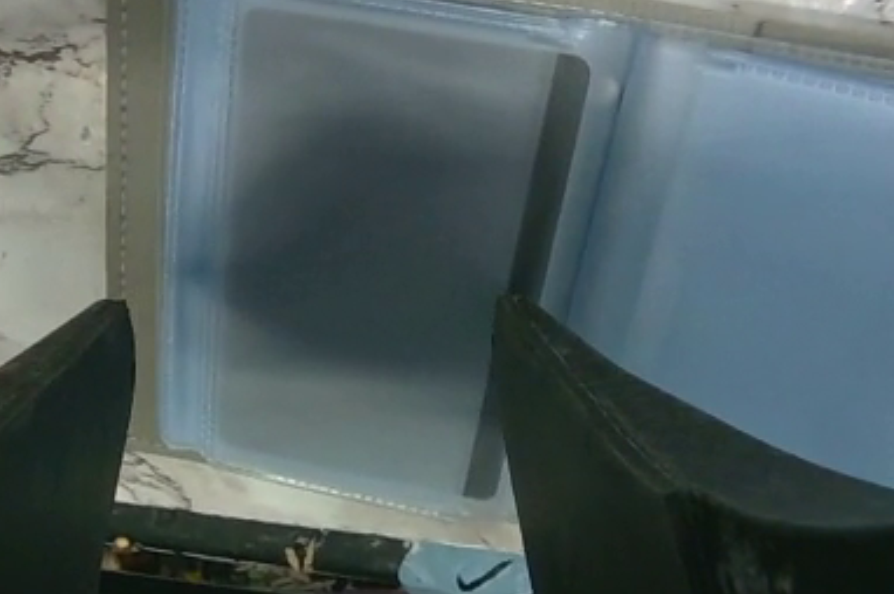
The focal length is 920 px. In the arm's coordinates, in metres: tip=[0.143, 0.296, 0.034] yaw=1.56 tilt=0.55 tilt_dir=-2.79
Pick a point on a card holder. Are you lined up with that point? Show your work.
Card holder: at (827, 242)
Where the gripper would land: (326, 293)
Error right in the picture ≈ 0.077 m
Error up in the picture ≈ 0.017 m
Picture right, in the arm's axes = (cos(yaw), sin(yaw)) = (cos(1.56), sin(1.56)) = (0.011, 1.000)
Picture up, in the arm's axes = (-sin(yaw), cos(yaw)) = (-1.000, 0.011)
Move = error right × picture right + error up × picture up = 0.077 × (0.011, 1.000) + 0.017 × (-1.000, 0.011) = (-0.016, 0.077) m
New position = tip + move = (0.143, 0.296) + (-0.016, 0.077) = (0.127, 0.373) m
Distance to move = √((-0.016)² + 0.077²) = 0.079 m
Lined up (within 0.02 m)? 0.079 ≥ 0.02, so no
